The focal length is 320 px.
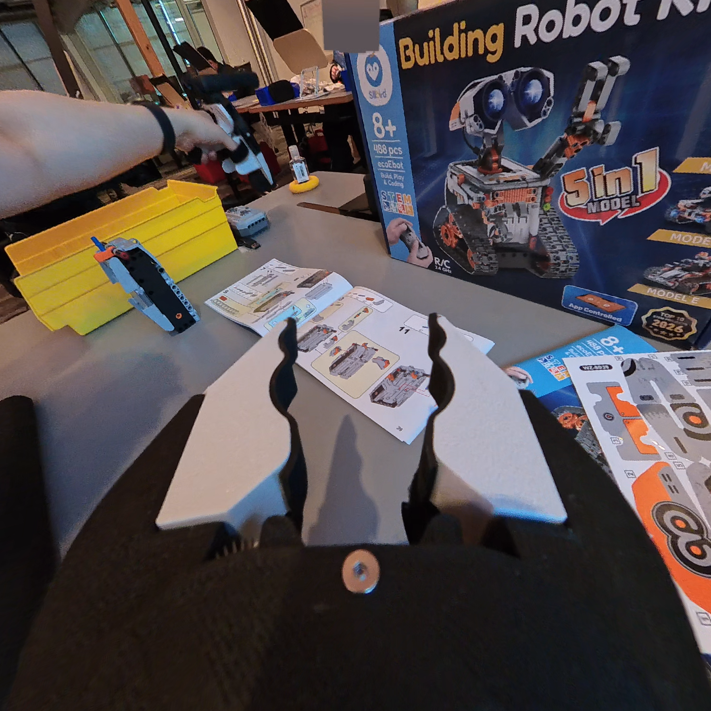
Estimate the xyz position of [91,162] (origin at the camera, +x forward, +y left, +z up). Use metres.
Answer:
(0.394, 0.317, 0.235)

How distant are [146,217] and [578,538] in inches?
30.42

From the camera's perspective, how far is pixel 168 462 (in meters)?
0.074

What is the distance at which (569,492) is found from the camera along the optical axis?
0.213 ft

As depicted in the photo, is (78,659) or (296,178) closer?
(78,659)

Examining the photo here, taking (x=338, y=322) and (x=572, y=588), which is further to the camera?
(x=338, y=322)

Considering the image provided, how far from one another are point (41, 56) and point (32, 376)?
766.3 cm

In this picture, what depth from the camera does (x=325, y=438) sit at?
259mm

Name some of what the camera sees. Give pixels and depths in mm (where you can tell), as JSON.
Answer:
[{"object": "big robot kit box", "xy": [566, 167], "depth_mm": 215}, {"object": "sticker sheet", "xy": [670, 461], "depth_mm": 187}, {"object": "yellow bin", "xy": [147, 234]}, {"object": "grey module", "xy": [247, 219], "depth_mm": 577}, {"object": "open instruction booklet", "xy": [356, 335], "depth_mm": 330}]

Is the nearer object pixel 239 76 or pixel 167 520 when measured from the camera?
pixel 167 520

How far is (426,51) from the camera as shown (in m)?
0.234

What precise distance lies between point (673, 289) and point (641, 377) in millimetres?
64

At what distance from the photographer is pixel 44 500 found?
275mm

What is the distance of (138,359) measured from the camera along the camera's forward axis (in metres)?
0.401

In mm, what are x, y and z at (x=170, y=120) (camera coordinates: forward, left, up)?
(483, 275, 353)

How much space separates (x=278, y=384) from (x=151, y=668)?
0.063 metres

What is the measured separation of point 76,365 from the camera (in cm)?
42.4

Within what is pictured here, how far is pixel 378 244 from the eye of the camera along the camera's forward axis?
47.1cm
